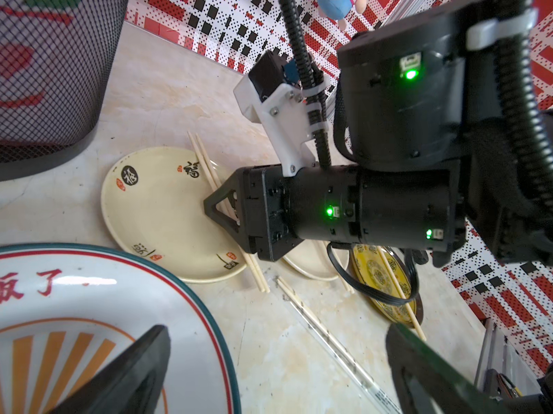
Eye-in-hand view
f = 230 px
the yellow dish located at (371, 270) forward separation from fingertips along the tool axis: 22.1 cm.
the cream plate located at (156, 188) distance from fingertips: 19.0 cm.
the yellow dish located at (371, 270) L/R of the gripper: Right.
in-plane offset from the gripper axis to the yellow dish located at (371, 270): Right: 14.9 cm, down: 16.5 cm.
